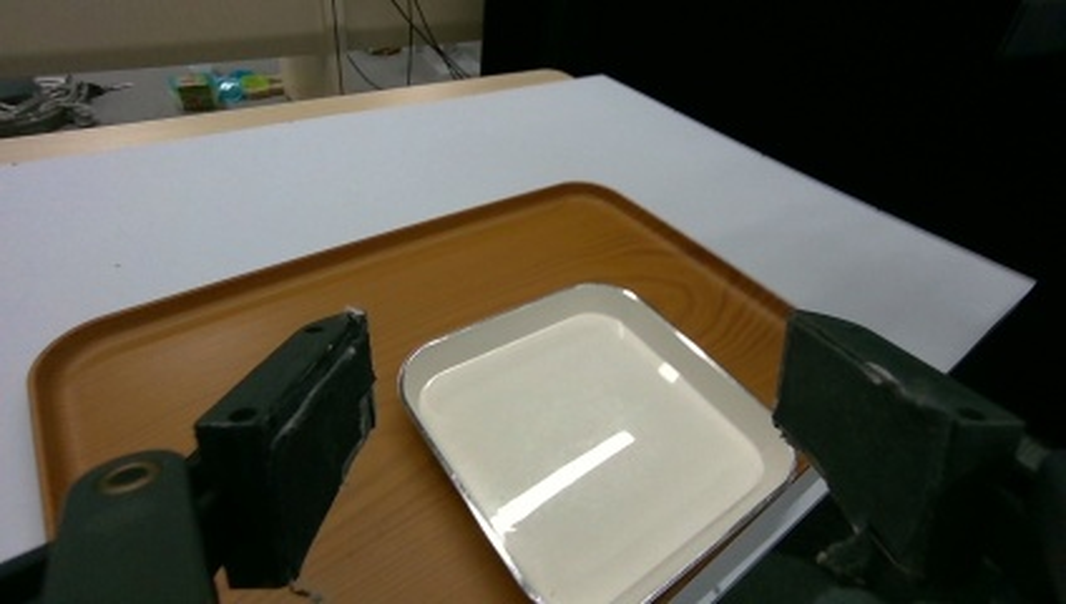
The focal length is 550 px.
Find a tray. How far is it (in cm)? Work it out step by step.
Pixel: (612, 451)
Endpoints: (522, 308), (686, 567)
Span in the image = √((686 - 522)² + (567 - 308)²) = 307 px
Physical span ≈ 15.5 cm
Distance = focal length × physical span / span in the image = 550 × 15.5 / 307 = 27.8 cm
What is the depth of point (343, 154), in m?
0.470
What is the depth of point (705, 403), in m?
0.295
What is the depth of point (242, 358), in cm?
28.1
